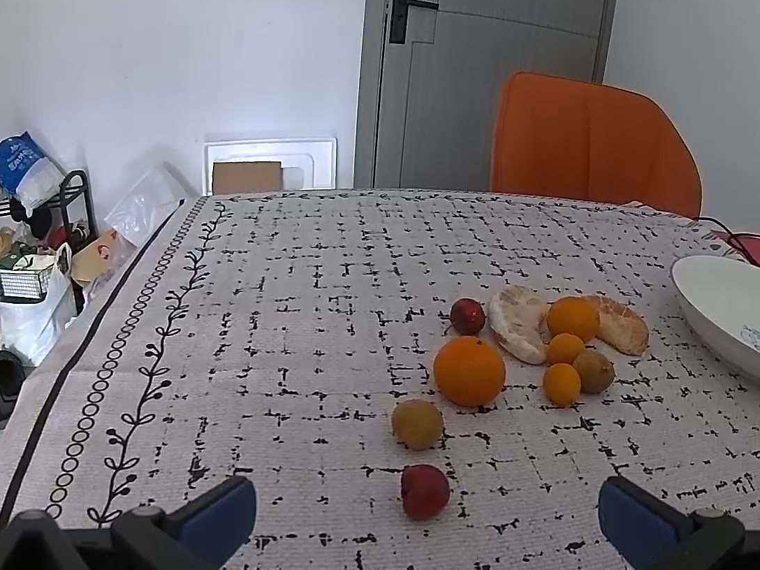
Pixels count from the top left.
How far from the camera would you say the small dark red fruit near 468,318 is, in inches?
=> 14.1
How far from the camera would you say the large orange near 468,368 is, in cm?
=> 29.0
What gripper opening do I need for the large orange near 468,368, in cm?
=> 4.1
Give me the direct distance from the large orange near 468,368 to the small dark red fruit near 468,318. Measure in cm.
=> 7.5
